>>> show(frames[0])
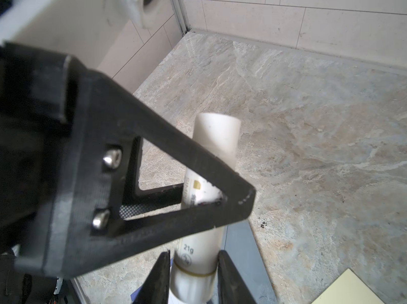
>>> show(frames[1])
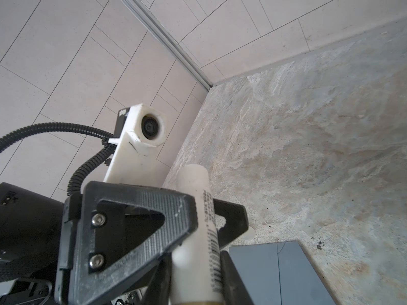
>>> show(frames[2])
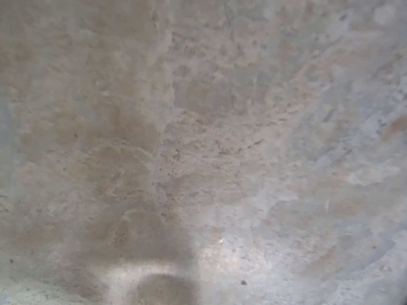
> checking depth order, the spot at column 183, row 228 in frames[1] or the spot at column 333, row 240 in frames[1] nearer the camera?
spot at column 183, row 228 in frames[1]
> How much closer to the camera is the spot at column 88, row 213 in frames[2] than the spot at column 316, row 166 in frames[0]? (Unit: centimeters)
25.0
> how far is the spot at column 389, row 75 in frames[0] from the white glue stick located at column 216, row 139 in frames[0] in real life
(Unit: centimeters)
48.5
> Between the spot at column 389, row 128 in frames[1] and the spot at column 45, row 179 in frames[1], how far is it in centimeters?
81.0
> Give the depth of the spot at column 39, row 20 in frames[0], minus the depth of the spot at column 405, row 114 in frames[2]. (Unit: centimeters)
-3.9
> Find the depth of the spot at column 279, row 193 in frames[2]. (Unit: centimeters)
9.6
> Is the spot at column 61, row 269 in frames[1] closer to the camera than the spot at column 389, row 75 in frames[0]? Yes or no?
yes
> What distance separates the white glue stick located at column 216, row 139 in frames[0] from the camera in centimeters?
8.3
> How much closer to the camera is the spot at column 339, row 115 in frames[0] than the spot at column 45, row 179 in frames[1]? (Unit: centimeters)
13.4
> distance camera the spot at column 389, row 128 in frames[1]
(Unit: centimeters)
27.3
